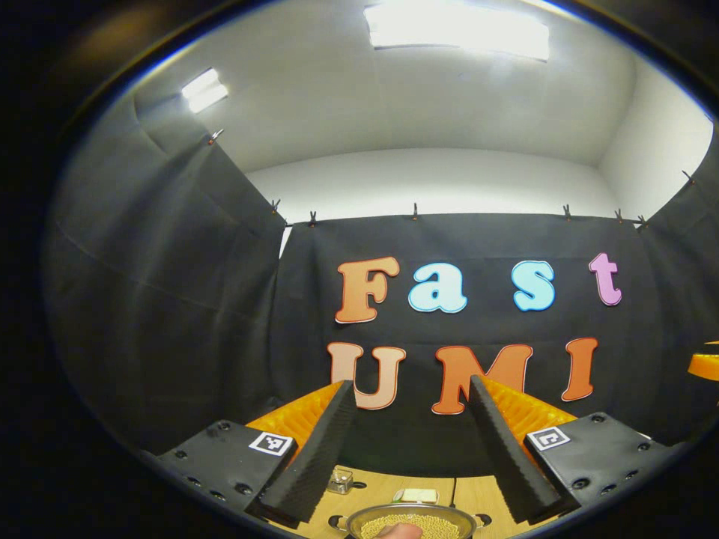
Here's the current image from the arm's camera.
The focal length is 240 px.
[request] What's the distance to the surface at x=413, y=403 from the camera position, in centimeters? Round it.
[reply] Approximately 57 cm
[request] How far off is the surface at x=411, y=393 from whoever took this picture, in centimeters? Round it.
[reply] Approximately 59 cm
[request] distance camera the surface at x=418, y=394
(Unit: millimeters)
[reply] Approximately 579 mm
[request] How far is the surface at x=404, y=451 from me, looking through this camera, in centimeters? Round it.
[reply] Approximately 51 cm
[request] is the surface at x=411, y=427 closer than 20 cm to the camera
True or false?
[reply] False
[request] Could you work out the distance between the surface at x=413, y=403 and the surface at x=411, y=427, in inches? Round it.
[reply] Approximately 4 in
